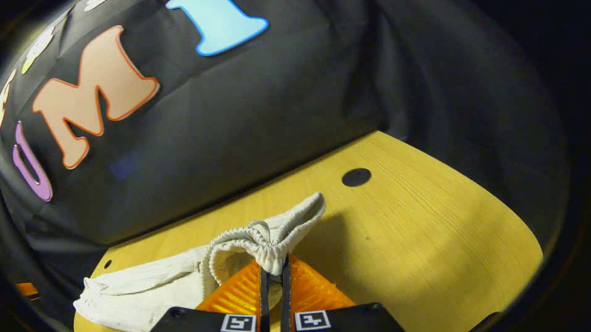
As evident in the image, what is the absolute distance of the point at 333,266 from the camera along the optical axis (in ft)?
0.633

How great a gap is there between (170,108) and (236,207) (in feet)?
0.935

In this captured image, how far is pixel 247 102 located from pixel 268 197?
0.229 m

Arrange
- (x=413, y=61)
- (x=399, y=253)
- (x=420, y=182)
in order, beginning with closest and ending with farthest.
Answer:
(x=399, y=253)
(x=420, y=182)
(x=413, y=61)

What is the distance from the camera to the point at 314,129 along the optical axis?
0.450 meters

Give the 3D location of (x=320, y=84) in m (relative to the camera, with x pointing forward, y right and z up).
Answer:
(0.400, 0.060, 0.202)

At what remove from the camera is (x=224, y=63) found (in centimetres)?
33.6

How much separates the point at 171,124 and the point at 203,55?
7.26 inches

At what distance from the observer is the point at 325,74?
0.389 m

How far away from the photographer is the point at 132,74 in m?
0.279

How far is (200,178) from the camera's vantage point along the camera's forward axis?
43.1cm

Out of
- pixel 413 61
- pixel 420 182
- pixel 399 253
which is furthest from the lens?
pixel 413 61

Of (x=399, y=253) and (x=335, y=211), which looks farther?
(x=335, y=211)

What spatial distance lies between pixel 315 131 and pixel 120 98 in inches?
18.56

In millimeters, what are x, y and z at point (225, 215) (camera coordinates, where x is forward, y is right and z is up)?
(390, -149, -119)

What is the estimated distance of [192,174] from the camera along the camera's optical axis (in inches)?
16.63

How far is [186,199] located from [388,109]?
57.8 centimetres

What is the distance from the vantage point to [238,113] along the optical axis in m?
0.392

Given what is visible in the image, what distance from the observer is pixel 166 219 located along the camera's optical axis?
0.446 metres

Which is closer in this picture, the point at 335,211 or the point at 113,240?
the point at 335,211

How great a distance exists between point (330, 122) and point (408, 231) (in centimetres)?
32.8

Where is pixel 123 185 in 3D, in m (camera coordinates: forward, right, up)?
(0.371, -0.451, -0.052)

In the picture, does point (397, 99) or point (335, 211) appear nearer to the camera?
point (335, 211)
